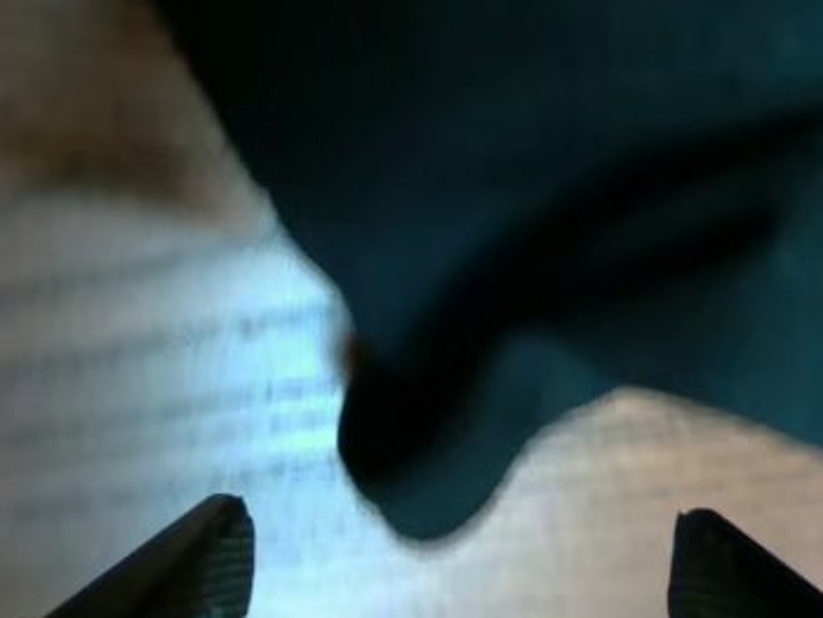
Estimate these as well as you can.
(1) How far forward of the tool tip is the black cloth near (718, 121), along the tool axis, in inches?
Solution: 2.3 inches more.
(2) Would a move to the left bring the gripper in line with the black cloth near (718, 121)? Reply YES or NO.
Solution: NO
